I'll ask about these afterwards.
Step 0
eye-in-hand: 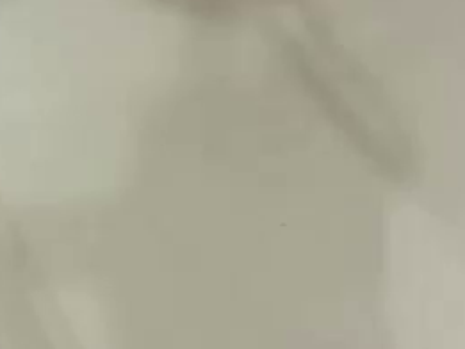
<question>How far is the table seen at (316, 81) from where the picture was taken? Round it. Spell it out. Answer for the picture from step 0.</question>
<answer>Twenty-eight centimetres</answer>
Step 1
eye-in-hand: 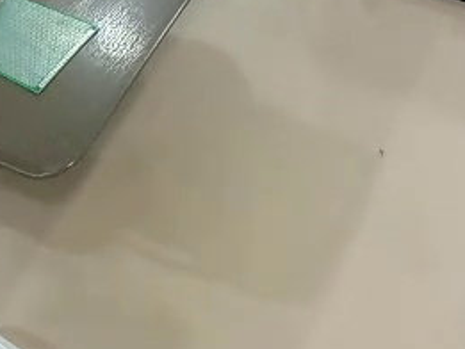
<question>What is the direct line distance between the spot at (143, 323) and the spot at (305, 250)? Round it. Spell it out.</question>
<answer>Seventeen centimetres</answer>
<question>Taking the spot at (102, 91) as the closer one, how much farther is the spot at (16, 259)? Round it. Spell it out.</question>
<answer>Eleven centimetres</answer>
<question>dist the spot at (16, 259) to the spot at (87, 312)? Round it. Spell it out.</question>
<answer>Ten centimetres</answer>
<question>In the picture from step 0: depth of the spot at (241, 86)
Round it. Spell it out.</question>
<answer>Twenty-eight centimetres</answer>
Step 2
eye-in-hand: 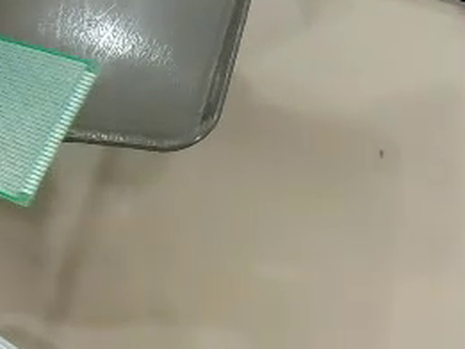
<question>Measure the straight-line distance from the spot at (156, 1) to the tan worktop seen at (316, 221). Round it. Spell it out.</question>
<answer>Twenty-six centimetres</answer>
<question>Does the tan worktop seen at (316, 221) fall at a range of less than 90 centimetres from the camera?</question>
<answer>Yes</answer>
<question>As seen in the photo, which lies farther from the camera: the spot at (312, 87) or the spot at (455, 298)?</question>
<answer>The spot at (312, 87)</answer>
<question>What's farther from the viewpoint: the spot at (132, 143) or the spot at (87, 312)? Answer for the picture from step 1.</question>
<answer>The spot at (132, 143)</answer>
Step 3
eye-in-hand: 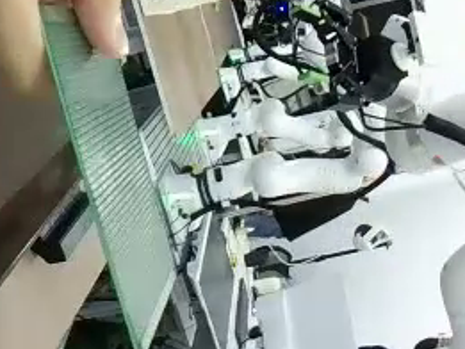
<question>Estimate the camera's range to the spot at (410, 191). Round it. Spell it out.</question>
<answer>Five hundred eighty centimetres</answer>
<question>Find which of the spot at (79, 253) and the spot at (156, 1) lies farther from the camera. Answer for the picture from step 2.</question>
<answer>The spot at (79, 253)</answer>
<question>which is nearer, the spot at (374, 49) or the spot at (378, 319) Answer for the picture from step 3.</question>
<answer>The spot at (374, 49)</answer>
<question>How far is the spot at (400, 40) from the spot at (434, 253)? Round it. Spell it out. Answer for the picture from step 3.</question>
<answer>Four hundred twenty-seven centimetres</answer>
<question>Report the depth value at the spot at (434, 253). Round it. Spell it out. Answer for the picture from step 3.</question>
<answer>Four hundred eighty-one centimetres</answer>
